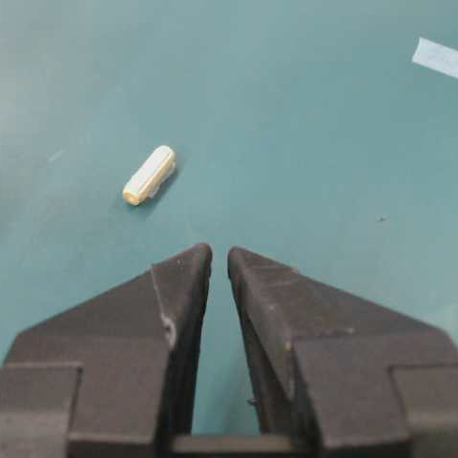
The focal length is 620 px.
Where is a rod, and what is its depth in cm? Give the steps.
Position in the image: (149, 174)
Edge pixels: (128, 204), (173, 149)
Size in the image = sqrt((173 - 128)^2 + (204 - 149)^2) = 71 px
Actual size: about 2.5 cm
Depth = focal length * actual size / size in the image = 620 * 2.5 / 71 = 21.8 cm
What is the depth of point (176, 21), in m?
0.249
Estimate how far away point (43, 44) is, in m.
0.229
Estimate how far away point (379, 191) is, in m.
0.227
